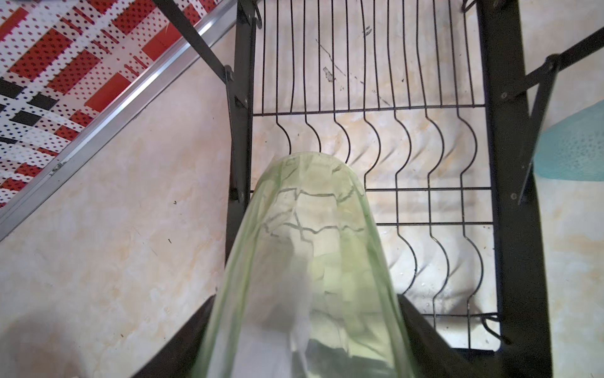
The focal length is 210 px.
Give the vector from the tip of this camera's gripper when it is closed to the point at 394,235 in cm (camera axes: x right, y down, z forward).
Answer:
(10.6, 0.3, 15.9)

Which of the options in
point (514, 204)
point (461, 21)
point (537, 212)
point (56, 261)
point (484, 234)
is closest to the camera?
point (537, 212)

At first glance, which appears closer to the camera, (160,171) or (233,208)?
(233,208)

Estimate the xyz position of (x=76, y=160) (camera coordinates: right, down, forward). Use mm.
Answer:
(-349, -37, 323)

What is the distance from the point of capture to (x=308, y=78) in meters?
0.277

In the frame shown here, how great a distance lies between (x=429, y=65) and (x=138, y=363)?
51.3 centimetres

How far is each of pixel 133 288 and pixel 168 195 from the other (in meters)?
0.124

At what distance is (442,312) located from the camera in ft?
0.808

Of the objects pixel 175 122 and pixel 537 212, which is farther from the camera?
pixel 175 122

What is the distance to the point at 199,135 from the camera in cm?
29.3

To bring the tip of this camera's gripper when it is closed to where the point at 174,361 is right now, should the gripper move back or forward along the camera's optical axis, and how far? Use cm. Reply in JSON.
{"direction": "back", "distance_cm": 3.3}

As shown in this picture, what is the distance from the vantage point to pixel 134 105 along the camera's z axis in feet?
1.036

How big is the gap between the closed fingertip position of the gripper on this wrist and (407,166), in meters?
0.215

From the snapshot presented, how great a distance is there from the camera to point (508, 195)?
21.4 centimetres

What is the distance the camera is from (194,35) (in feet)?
0.454

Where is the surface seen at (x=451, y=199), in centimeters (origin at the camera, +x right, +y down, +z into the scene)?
(17.1, 1.4, 25.1)

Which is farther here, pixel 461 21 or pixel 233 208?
pixel 461 21

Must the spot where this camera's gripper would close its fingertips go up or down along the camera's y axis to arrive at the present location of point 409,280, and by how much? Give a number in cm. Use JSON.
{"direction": "down", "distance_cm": 5.2}

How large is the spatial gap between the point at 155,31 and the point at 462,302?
53.2cm

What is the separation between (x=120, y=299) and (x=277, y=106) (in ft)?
1.044

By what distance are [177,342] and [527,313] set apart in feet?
0.936

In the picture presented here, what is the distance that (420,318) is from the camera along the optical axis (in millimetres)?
78

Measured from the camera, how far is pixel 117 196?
296mm

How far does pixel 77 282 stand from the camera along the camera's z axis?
28.9 cm

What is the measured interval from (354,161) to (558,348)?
0.300 metres

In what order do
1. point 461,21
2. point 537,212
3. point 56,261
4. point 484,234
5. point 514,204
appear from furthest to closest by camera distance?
point 56,261
point 461,21
point 484,234
point 514,204
point 537,212

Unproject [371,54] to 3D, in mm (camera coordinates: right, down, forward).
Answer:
(83, -157, 271)
